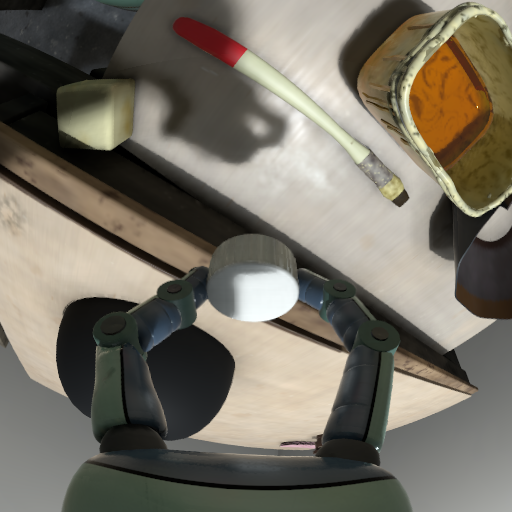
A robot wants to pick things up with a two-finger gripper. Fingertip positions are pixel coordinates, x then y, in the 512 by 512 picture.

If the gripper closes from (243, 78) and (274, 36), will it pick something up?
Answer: No

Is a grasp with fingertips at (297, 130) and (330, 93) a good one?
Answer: Yes

